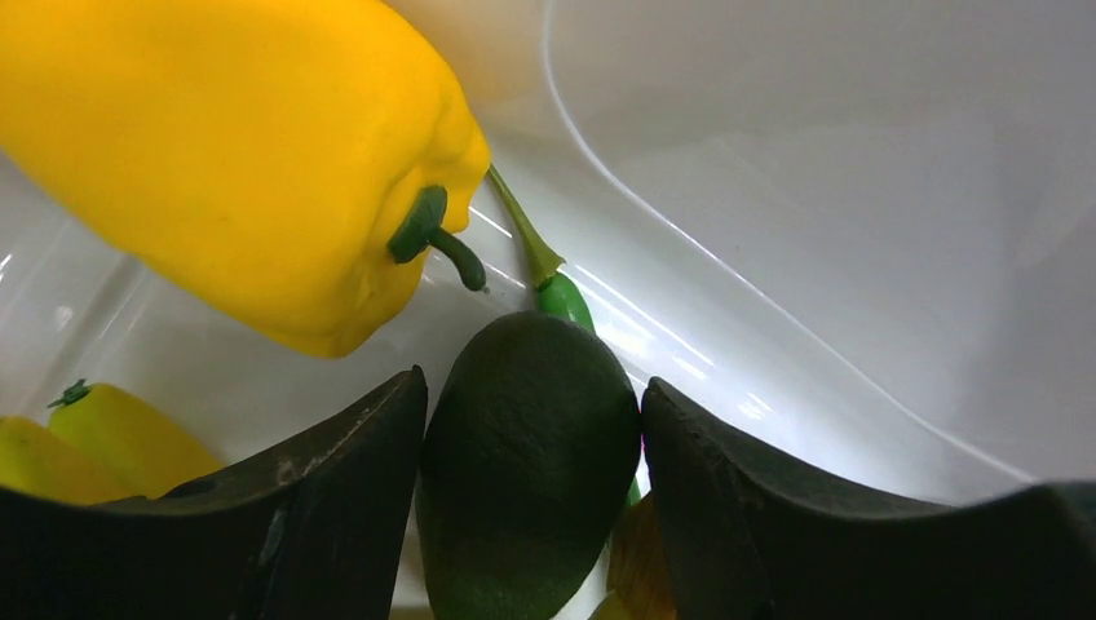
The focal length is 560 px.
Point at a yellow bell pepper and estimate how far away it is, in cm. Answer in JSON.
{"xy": [104, 420], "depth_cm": 12.7}
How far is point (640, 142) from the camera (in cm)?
18.2
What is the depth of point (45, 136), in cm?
9.1
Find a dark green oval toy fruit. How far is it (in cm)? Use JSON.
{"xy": [530, 448], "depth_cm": 11.8}
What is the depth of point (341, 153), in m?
0.094
